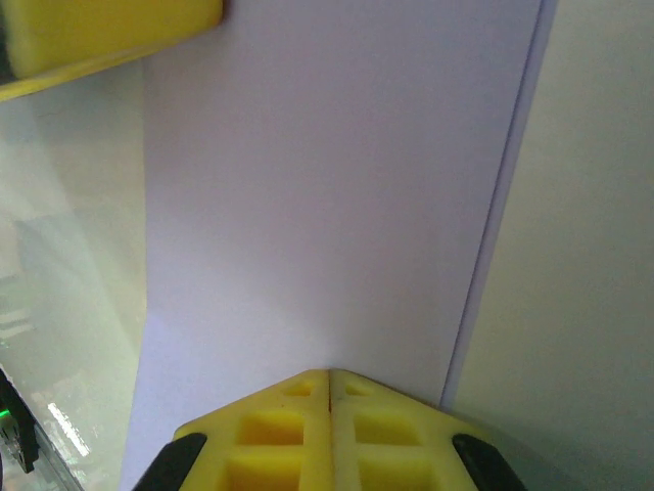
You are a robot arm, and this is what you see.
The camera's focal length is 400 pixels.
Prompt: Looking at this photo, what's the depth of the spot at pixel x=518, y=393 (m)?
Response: ~0.068 metres

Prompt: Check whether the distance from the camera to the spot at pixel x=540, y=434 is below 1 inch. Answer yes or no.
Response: no

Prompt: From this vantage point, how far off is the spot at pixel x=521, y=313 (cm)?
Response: ~6.4 centimetres

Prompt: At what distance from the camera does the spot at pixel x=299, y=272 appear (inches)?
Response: ~3.6 inches

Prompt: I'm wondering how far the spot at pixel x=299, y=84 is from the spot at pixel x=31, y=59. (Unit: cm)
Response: ~4.5 centimetres

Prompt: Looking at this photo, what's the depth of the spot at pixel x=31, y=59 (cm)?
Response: ~6.5 centimetres

